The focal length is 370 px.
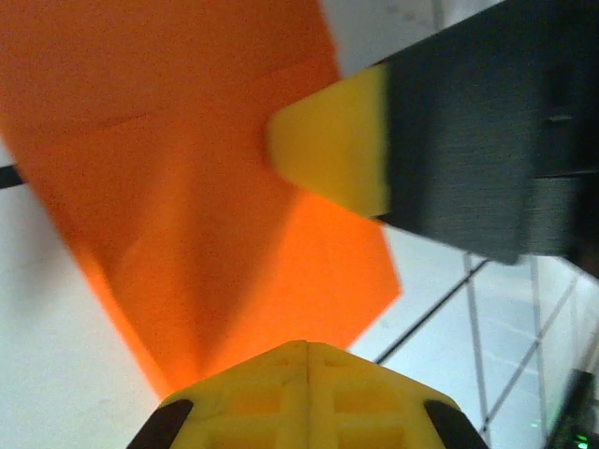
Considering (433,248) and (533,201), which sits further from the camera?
(433,248)

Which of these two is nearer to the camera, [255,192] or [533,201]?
[533,201]

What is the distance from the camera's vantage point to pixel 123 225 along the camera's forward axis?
83 millimetres

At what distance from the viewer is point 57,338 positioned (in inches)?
2.99

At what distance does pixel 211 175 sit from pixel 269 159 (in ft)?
0.064

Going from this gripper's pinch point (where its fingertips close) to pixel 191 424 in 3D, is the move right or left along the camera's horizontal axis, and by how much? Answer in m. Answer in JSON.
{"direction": "left", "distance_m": 0.018}

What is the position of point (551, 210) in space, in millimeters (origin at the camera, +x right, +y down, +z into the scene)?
(59, -4, 85)

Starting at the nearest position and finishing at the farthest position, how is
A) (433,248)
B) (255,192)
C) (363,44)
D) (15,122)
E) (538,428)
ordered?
1. (15,122)
2. (255,192)
3. (363,44)
4. (433,248)
5. (538,428)

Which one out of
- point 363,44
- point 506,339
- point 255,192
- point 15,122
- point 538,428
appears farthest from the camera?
point 538,428

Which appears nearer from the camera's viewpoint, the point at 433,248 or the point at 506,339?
the point at 433,248

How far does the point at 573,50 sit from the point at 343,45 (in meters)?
0.072

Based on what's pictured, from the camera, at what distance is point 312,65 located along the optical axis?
11.8cm

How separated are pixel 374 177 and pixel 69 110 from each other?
66mm

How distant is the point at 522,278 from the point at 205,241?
24.3cm

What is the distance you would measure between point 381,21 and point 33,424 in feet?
0.525

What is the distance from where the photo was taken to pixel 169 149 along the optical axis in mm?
89

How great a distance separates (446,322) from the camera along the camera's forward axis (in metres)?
0.186

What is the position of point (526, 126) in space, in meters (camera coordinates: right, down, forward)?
(0.045, -0.020, 0.073)

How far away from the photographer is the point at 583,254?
87mm

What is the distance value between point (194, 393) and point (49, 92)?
6.5 centimetres

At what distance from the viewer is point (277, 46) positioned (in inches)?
4.28

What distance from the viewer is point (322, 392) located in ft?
0.220

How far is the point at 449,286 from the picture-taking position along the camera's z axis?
18.6cm

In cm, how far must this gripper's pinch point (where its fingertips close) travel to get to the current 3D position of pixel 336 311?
4.0

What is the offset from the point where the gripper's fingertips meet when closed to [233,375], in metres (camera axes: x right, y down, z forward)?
(-0.014, -0.004, -0.020)

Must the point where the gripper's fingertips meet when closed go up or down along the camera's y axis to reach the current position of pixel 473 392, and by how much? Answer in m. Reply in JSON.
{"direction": "down", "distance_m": 0.061}

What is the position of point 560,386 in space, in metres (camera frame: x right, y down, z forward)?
(0.244, 0.149, 0.341)
